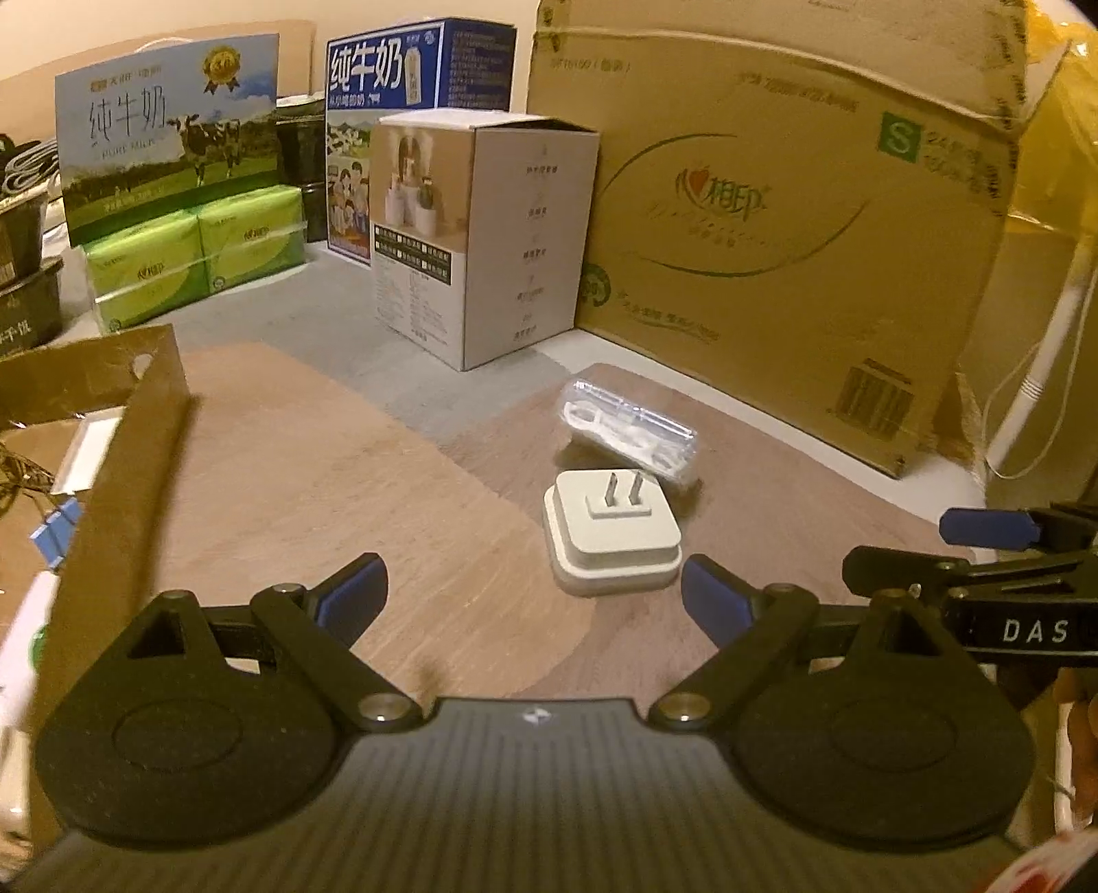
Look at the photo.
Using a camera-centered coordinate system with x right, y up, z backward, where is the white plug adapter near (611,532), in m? (0.035, -0.045, -0.230)
